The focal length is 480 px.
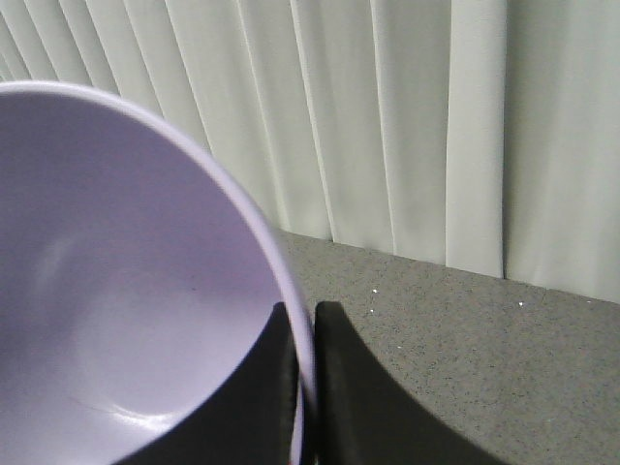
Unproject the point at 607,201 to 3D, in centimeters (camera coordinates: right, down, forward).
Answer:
(39.5, -2.2, 64.0)

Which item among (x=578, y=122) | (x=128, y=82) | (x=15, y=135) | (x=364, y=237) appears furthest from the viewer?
(x=128, y=82)

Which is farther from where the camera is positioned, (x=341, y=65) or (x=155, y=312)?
(x=341, y=65)

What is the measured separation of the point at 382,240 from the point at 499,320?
262 millimetres

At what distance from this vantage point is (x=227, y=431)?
2.57 inches

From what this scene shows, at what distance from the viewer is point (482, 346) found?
67.0cm

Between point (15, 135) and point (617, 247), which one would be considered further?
point (617, 247)

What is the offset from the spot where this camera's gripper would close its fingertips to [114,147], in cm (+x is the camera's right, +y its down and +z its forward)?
(-5.4, -5.0, 1.5)

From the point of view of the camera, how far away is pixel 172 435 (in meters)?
0.065

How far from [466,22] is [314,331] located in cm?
58.7

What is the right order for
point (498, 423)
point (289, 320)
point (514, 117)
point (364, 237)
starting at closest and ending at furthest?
point (289, 320) < point (498, 423) < point (514, 117) < point (364, 237)

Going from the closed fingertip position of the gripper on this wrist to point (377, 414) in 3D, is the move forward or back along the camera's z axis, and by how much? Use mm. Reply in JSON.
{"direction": "back", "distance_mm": 49}

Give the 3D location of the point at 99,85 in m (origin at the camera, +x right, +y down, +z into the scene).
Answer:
(-0.434, -0.274, 1.006)

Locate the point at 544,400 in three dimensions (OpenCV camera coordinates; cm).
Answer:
(28.5, 22.1, 58.4)

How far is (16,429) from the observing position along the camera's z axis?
15.2cm

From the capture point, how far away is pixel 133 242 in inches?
6.23

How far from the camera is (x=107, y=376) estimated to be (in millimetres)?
162

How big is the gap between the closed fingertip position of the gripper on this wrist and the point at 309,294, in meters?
0.721

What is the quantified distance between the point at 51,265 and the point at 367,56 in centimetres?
62.4

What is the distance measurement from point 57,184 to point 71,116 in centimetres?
2.9

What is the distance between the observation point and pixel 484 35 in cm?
59.5

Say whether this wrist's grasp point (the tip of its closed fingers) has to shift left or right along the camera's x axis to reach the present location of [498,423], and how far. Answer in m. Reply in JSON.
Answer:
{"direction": "right", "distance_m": 0.223}

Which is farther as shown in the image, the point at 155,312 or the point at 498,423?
the point at 498,423

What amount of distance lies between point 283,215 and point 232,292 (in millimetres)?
870

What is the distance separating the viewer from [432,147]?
73.8 cm

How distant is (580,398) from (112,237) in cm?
60.8

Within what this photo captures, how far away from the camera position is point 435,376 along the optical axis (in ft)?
2.113
